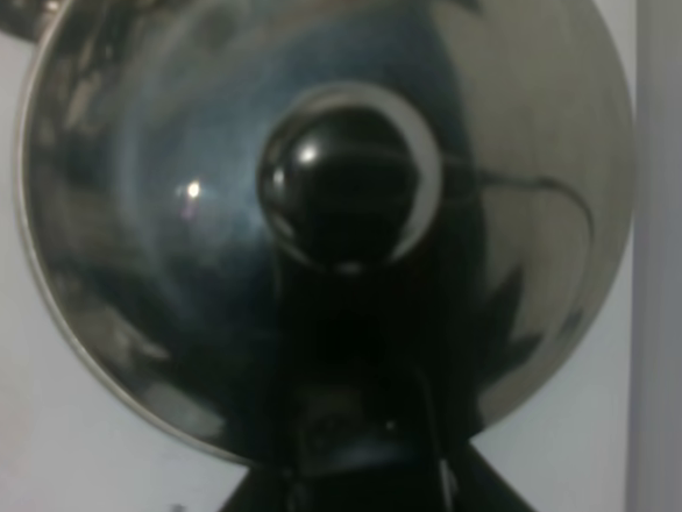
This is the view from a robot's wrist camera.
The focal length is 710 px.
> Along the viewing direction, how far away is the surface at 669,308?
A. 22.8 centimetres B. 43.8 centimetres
B.
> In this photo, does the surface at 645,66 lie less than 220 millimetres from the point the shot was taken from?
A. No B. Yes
A.
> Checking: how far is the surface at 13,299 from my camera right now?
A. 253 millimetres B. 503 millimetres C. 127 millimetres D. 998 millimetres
A.
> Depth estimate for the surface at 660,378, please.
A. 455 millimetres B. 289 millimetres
A.
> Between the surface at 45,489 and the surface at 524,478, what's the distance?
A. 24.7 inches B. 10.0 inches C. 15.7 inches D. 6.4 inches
B.
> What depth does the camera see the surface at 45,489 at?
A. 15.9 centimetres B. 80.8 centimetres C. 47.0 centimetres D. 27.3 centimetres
D.
